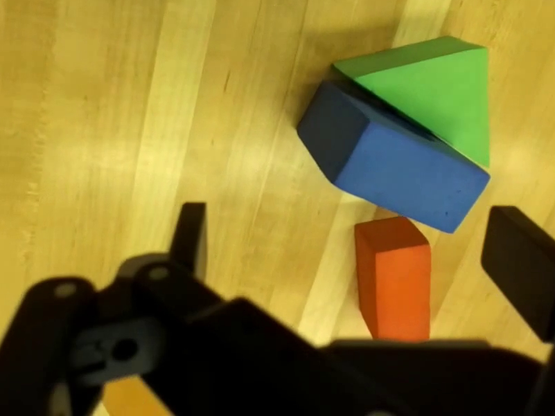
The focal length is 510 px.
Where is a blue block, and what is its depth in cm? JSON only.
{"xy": [409, 174], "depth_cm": 24.3}
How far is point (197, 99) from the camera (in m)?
0.290
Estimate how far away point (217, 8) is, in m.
0.273
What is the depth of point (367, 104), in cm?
26.7
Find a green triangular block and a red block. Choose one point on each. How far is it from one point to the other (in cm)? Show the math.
Green triangular block: at (441, 91), depth ≈ 27.0 cm
Red block: at (402, 292), depth ≈ 31.9 cm
Offset in the image plane ≈ 11.9 cm
Depth offset = 31.9 - 27.0 = 4.9 cm
Total distance = √(offset in the image plane² + depth offset²) = √(11.9² + 4.9²) = 12.9 cm
